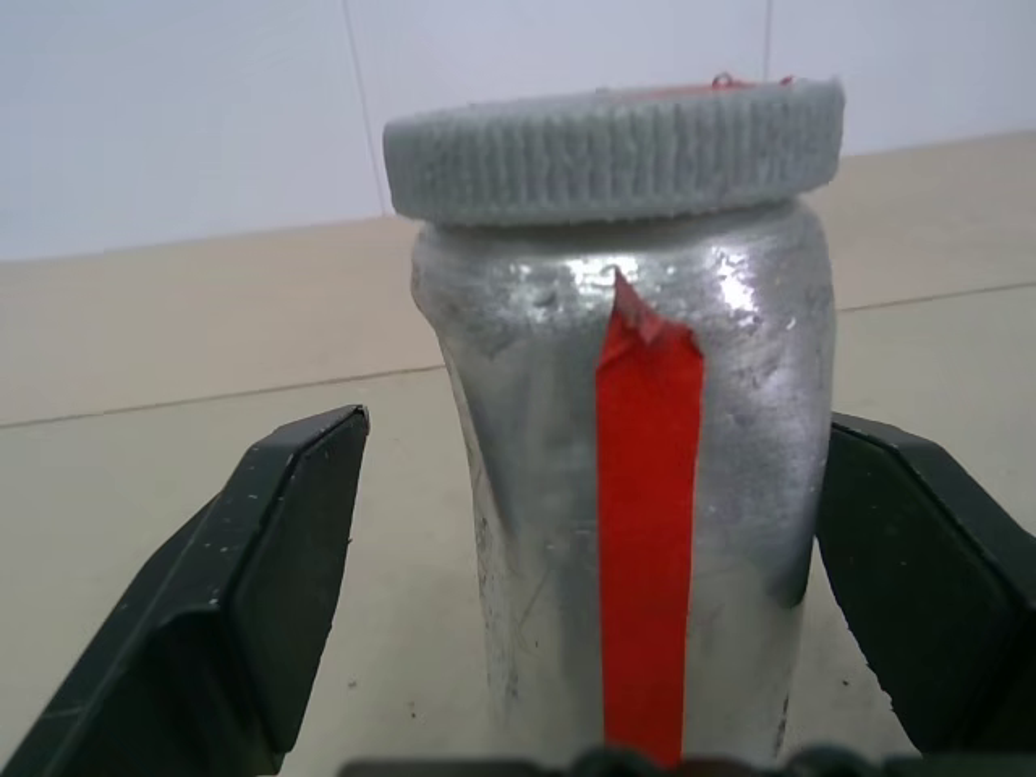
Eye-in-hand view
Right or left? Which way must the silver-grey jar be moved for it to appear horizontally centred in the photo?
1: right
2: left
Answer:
2
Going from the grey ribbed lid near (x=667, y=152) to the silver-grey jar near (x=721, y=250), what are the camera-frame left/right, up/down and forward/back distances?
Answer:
Right by 0.6 centimeters, down by 0.7 centimeters, forward by 0.6 centimeters
